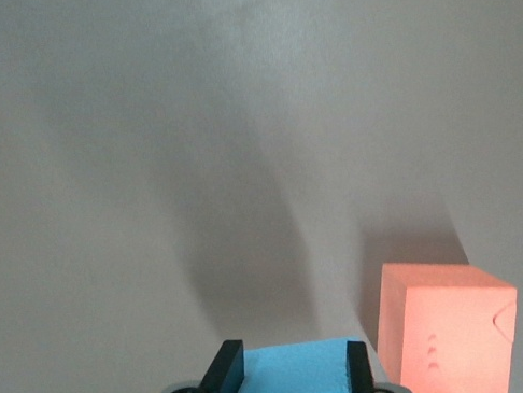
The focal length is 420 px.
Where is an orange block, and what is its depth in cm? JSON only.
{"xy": [447, 317], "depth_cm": 21.7}
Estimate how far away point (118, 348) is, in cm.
26.7
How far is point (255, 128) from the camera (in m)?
0.258
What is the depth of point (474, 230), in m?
0.274
